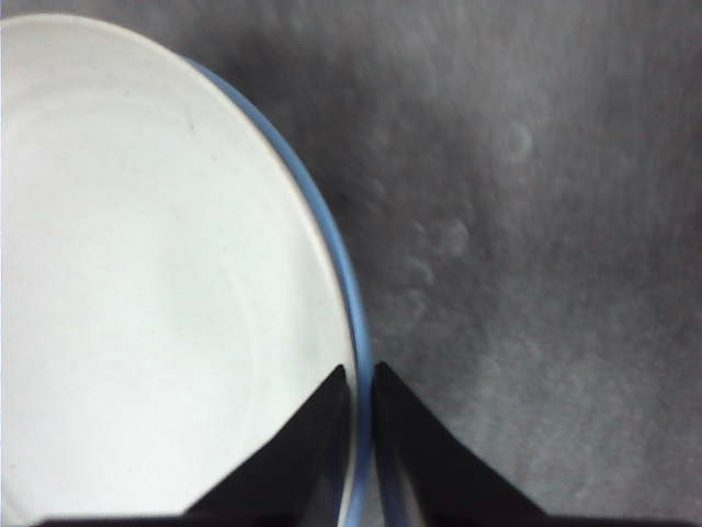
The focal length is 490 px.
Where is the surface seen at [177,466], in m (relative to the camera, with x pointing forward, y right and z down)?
(0.161, -0.059, 0.066)

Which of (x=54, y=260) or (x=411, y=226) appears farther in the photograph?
(x=411, y=226)

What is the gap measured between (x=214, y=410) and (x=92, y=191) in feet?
0.261

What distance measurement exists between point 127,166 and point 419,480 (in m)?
0.129

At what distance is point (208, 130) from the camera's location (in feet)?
0.459

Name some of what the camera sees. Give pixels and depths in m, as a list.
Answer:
- white plate (144, 286): 0.159 m

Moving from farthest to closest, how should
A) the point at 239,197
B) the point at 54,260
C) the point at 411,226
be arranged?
1. the point at 411,226
2. the point at 54,260
3. the point at 239,197

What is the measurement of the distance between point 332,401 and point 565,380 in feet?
0.365

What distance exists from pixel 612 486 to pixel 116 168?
19.5cm

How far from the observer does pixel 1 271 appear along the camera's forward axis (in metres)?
0.173

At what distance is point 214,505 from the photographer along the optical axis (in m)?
0.069

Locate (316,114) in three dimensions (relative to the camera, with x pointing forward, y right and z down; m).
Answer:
(0.212, -0.019, -0.063)

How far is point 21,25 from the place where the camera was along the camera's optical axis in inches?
5.52

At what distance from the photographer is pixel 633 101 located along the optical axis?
7.13 inches

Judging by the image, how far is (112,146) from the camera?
154 millimetres

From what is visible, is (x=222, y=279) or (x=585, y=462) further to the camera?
(x=585, y=462)

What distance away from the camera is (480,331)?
0.186 m

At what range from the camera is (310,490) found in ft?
0.242
